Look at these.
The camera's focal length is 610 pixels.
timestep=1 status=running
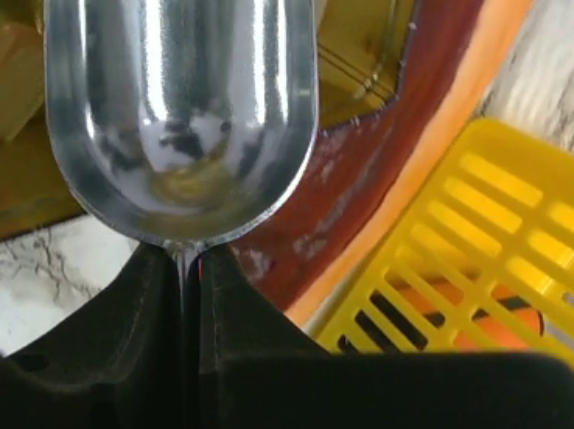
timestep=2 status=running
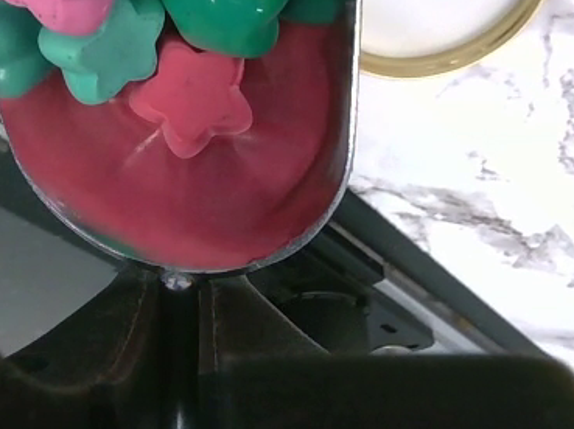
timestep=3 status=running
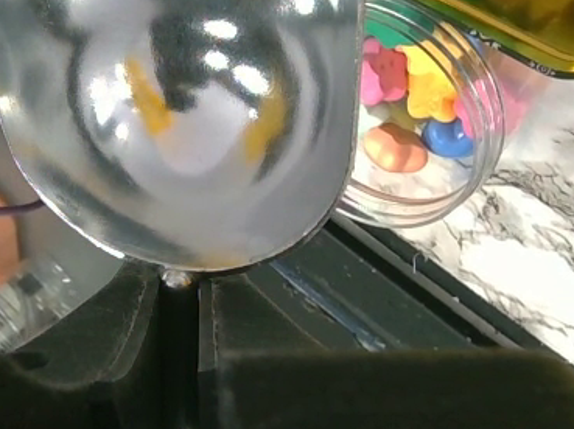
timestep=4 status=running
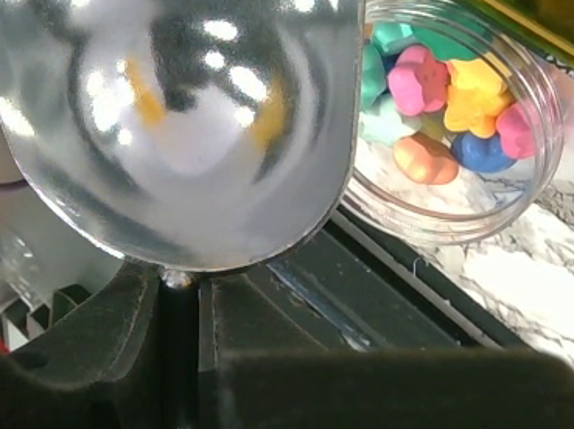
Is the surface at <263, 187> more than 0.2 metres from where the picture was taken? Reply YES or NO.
NO.
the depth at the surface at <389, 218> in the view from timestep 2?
0.351 metres.
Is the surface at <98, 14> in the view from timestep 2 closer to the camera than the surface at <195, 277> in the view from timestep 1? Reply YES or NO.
YES.
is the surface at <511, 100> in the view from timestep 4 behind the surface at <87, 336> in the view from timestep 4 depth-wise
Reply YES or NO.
YES.
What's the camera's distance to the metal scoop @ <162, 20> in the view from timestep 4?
0.084 metres.
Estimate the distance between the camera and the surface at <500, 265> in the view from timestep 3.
0.291 metres.
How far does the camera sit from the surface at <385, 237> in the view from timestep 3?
0.327 metres.
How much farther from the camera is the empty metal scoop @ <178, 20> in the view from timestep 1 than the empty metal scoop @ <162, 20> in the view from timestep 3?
0.035 metres.
